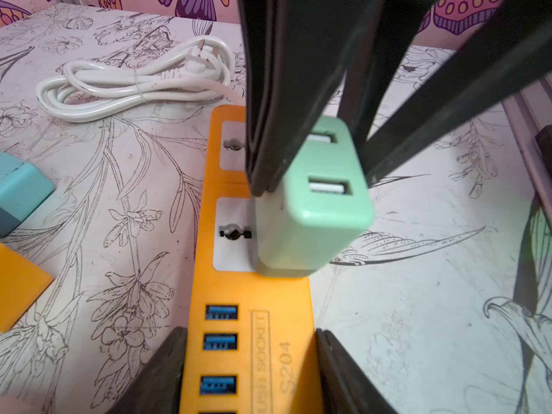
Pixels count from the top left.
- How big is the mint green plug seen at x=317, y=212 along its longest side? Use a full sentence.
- The object referred to as the mint green plug seen at x=317, y=212 is roughly 0.052 m long.
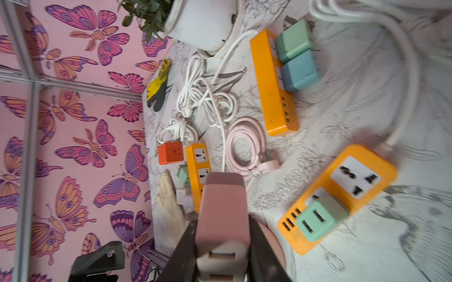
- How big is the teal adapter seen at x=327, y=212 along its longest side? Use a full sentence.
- The object referred to as the teal adapter seen at x=327, y=212 is roughly 0.055 m long.
